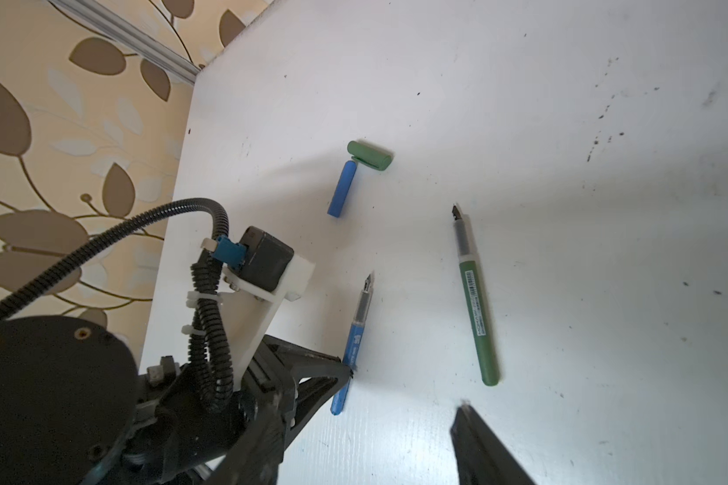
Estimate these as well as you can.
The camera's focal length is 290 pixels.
What's the left/right, up/down, in/out move that gets the jaws onto the blue cap near (342,189)?
A) right by 2 centimeters, up by 1 centimeter and forward by 25 centimeters
B) left by 2 centimeters, up by 1 centimeter and forward by 25 centimeters
Answer:
B)
What's the left/right, up/down, in/out move that gets the jaws onto the matte green cap near (371,154)?
A) right by 1 centimeter, up by 4 centimeters and forward by 24 centimeters
B) right by 1 centimeter, down by 4 centimeters and forward by 24 centimeters
Answer:
A)
Which one's nearer to the gripper jaws — the smooth dark-green pen near (475,309) or the blue pen near (359,326)?
A) the blue pen
B) the smooth dark-green pen
Answer:
B)
